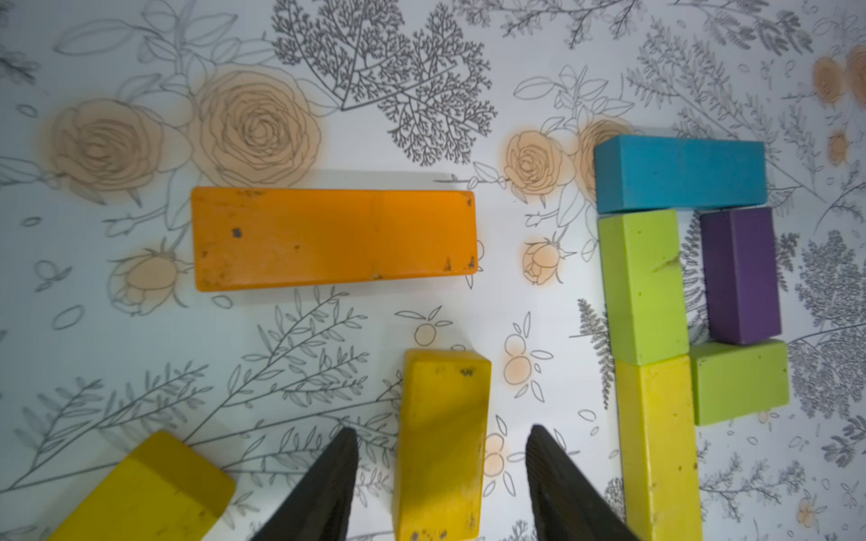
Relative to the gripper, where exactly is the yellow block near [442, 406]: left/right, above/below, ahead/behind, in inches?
right 0.1 inches, up 0.0 inches, forward 0.5 inches
